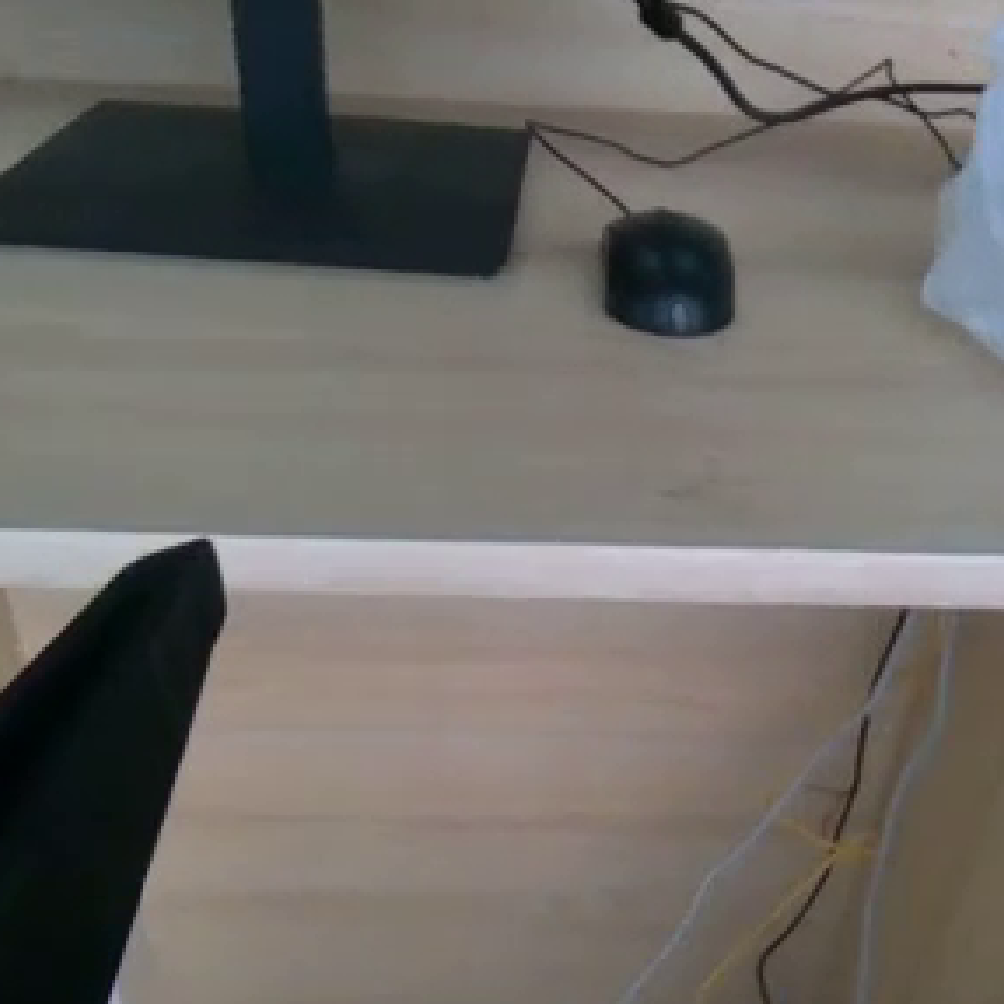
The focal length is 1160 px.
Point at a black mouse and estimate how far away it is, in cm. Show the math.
Location: (666, 253)
Endpoints: (603, 274), (732, 274)
Size in the image = 732 - 603 = 129 px
Physical size ~ 5.0 cm
Distance from the camera = focal length * physical size / size in the image = 1160 * 5.0 / 129 = 45.0 cm
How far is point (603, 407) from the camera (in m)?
0.39
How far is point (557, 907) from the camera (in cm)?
114.7
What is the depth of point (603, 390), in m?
0.40
